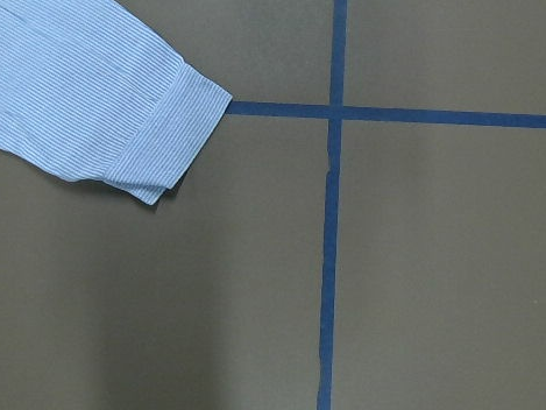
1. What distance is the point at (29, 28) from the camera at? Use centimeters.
Its depth is about 41.2 centimeters.
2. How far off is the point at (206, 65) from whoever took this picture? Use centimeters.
It's about 40.8 centimeters away.
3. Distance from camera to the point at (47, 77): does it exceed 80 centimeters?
no
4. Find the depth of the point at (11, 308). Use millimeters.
Close to 393 millimeters.
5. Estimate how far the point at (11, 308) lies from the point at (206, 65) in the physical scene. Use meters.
Around 0.227 meters, point to point.
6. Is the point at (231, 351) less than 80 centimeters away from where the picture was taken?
yes
